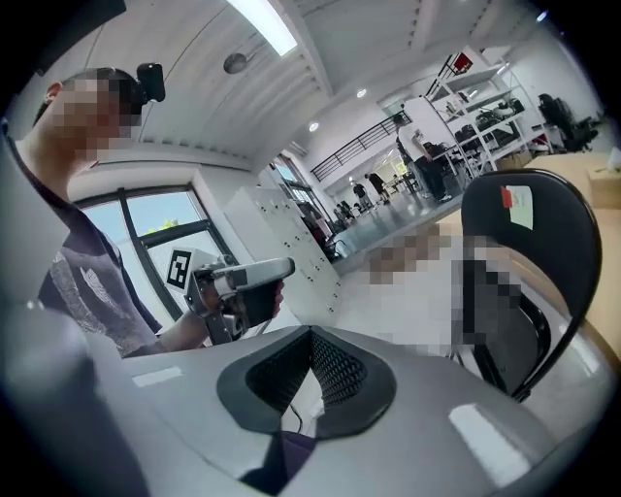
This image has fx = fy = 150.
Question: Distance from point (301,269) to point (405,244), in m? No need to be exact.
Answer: 1.53m

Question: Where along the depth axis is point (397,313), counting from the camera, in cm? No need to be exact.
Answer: 119cm

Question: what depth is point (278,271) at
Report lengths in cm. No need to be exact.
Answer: 19cm

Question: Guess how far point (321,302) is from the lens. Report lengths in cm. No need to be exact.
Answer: 154cm

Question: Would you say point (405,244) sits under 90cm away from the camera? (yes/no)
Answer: No

